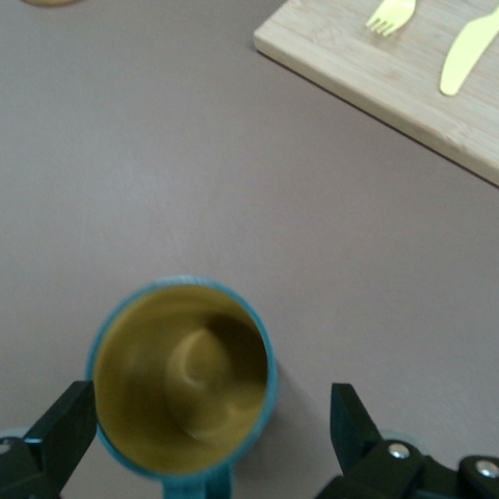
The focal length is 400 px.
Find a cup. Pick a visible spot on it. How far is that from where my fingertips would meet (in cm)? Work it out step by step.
Where the fingertips would meet: pixel (212, 406), depth ≈ 16.4 cm
Cup: pixel (183, 368), depth ≈ 26.2 cm
Forward = object depth − fingertip depth = 26.2 − 16.4 = 9.8 cm
Right of the fingertips ≈ -2.5 cm
Down from the fingertips ≈ 1.2 cm
Distance = √(forward² + right² + down²) = √(9.8² + (-2.5)² + 1.2²) = 10.2 cm
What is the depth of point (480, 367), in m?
0.239
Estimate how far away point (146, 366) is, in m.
0.233
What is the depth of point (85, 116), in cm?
35.5
